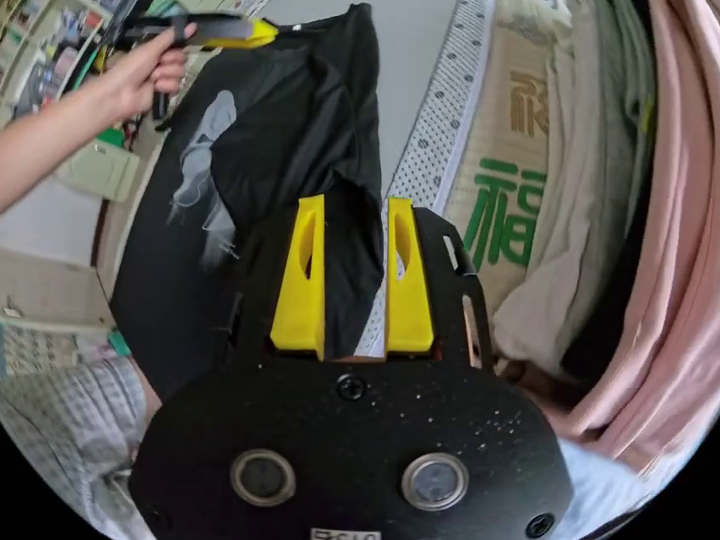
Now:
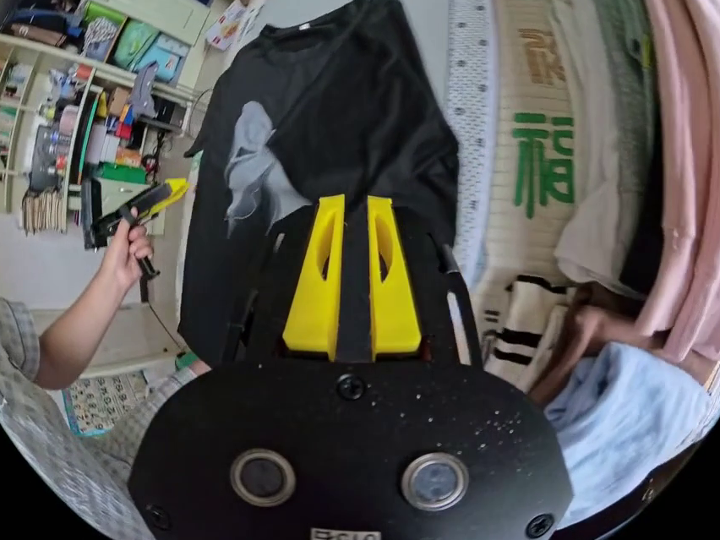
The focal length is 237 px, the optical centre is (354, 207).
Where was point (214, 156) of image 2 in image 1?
[178, 137]
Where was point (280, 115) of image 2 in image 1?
[243, 110]
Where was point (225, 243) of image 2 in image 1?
[163, 228]
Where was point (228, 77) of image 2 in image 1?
[215, 62]
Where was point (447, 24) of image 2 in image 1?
[438, 52]
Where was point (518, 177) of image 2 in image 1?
[470, 227]
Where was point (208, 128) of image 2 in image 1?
[182, 108]
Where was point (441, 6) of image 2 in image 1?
[436, 34]
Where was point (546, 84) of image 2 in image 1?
[525, 134]
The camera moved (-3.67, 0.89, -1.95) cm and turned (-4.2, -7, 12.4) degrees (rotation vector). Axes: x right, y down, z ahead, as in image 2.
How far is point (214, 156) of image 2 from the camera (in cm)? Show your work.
Match in image 1: (178, 137)
Lens distortion: too large to triangulate
Depth: about 44.4 cm
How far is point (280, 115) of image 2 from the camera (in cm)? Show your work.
Match in image 1: (243, 110)
Lens distortion: too large to triangulate
Depth: about 35.6 cm
